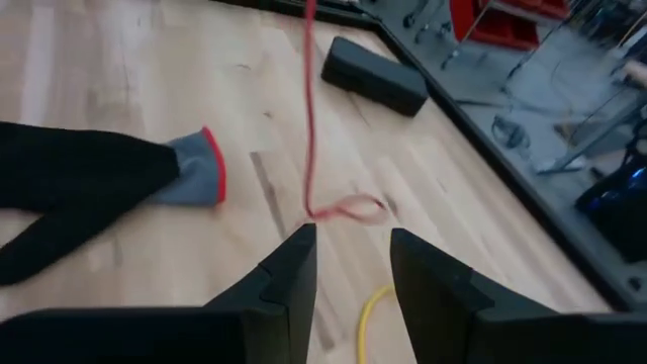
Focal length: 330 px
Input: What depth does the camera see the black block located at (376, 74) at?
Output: 18.2 in
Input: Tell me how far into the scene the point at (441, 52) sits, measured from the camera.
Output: 123.3 in
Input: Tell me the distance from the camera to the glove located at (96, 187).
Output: 9.2 in
